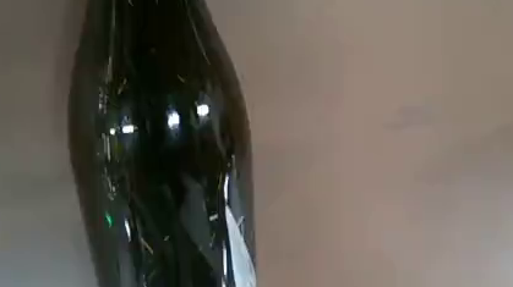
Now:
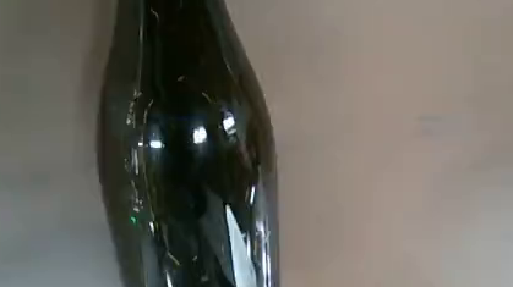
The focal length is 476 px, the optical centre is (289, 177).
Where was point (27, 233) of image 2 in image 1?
out of view
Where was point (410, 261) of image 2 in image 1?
[391, 257]
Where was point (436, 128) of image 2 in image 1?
[415, 122]
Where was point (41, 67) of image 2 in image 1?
[13, 51]
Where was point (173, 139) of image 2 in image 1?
[145, 124]
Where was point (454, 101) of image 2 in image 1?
[433, 96]
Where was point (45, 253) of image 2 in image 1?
[18, 243]
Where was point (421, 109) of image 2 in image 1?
[400, 102]
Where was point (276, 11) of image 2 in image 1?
[253, 0]
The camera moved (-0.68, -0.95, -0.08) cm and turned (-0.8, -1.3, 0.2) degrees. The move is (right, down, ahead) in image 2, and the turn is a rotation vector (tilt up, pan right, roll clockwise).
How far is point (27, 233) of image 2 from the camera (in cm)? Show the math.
In image 1: out of view, so can't triangulate
Depth ≈ 25.8 cm
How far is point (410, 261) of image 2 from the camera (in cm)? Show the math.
In image 1: (391, 257)
Lens distortion: small
With the camera's turn undone = (391, 257) rotated by (0.8, 1.3, -0.2) degrees = (402, 250)
Parallax in y = 250 - 261 = -11 px
Pixels from centre = 250 - 177 = 73 px
Depth = (focal length * move down - pixels from centre * move ahead) / parallax = (476 * (-0.95) - 73 * (-0.08)) / (-11) = (-452.2 - (-5.84)) / (-11) = -446.36 / (-11) = 40.6 cm
